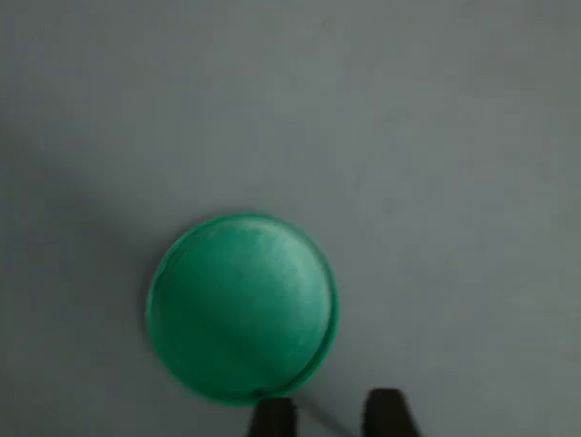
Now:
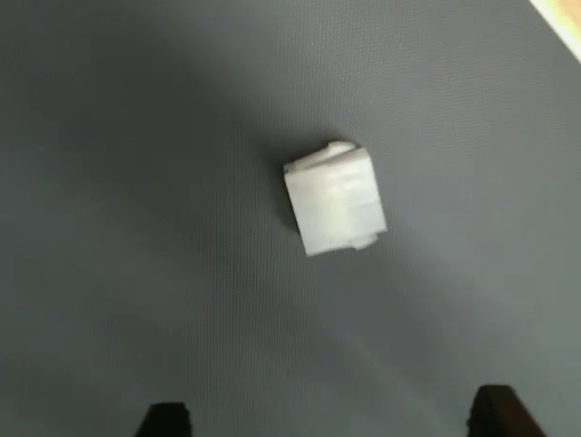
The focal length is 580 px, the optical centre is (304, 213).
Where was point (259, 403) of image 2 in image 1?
[314, 73]
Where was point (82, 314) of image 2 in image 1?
[185, 2]
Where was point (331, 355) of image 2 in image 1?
[365, 29]
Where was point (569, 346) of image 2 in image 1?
[549, 10]
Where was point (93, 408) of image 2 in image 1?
[192, 79]
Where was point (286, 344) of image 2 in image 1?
[330, 20]
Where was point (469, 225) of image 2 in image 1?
out of view
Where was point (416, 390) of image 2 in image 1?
[434, 56]
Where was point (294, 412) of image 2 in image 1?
[341, 80]
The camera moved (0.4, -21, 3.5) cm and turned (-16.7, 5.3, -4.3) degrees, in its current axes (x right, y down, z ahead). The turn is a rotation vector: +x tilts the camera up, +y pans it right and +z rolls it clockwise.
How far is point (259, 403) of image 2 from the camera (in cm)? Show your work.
Same point in image 1: (314, 73)
Lens distortion: small
Without the rotation = (314, 73) rotated by (16.7, -5.3, 4.3) degrees = (277, -127)
Disparity in y = -127 - 403 = -530 px
Pixels from centre = -127 - 213 = -340 px
Depth = (focal length * move down - pixels from centre * move ahead) / disparity = (580 * (-21) - (-340) * 3.5) / (-530) = (-12180 - (-1190)) / (-530) = -10990 / (-530) = 20.7 cm
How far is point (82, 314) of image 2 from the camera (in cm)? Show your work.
Same point in image 1: (185, 2)
Lens distortion: small
Without the rotation = (185, 2) rotated by (16.7, -5.3, 4.3) degrees = (128, -241)
Disparity in y = -241 - 314 = -555 px
Pixels from centre = -241 - 213 = -454 px
Depth = (focal length * move down - pixels from centre * move ahead) / disparity = (580 * (-21) - (-454) * 3.5) / (-555) = (-12180 - (-1589)) / (-555) = -10591 / (-555) = 19.1 cm
